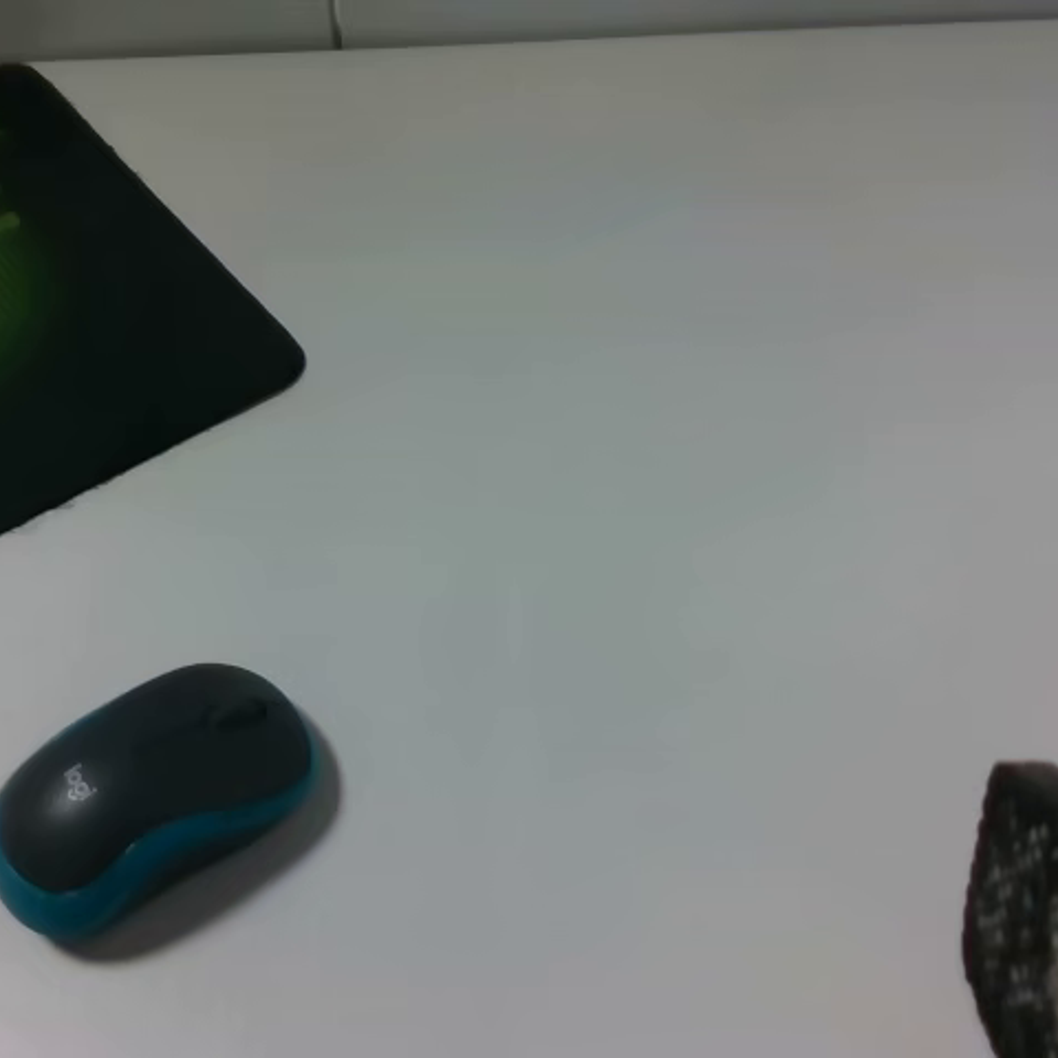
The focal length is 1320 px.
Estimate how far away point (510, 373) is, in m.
0.511
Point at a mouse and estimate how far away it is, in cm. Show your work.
Location: (155, 801)
Endpoints: (95, 710), (193, 872)
Size in the image = √((193 − 95)² + (872 − 710)²) = 189 px
Real size ≈ 5.5 cm
Distance = focal length × real size ÷ size in the image = 1320 × 5.5 ÷ 189 = 38.4 cm
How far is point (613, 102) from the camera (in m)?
0.612
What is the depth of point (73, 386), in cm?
51.9
